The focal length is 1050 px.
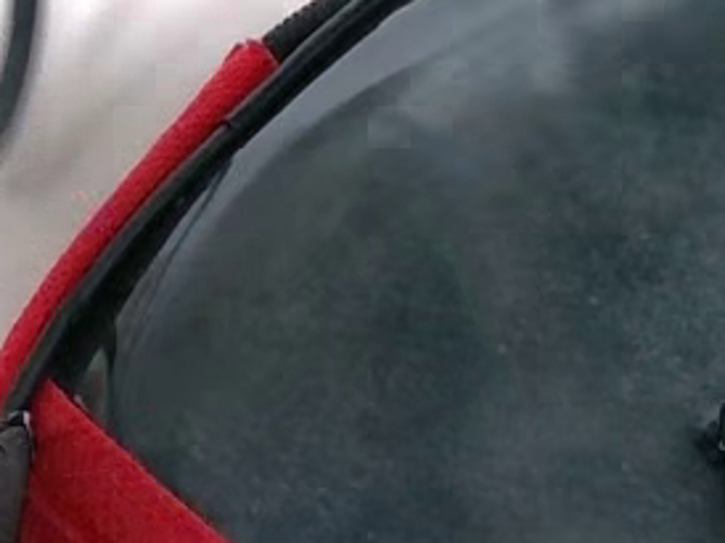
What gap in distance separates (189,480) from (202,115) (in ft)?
0.131

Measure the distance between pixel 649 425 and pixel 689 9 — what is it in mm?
59

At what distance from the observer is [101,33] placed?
15.3 cm

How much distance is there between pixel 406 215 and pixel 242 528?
0.132ft

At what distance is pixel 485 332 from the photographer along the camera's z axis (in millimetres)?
112

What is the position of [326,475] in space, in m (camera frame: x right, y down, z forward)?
(-0.004, 0.020, 0.100)

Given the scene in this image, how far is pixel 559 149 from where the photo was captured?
12.5 cm

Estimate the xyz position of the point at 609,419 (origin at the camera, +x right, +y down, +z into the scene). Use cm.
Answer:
(2.5, 1.5, 10.8)

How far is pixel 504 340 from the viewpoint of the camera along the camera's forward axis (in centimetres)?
11.1

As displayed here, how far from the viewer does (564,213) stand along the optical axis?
0.121m

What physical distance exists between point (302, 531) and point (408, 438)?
0.048ft

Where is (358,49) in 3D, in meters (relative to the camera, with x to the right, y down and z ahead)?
(-0.001, -0.026, 0.126)

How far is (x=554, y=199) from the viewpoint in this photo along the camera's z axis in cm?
12.2

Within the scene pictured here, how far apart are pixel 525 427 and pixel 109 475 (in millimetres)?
42

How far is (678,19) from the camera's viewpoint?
5.43 inches

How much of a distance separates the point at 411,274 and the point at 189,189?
2.5 cm

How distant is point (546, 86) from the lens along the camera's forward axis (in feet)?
0.425

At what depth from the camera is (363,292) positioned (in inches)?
4.41
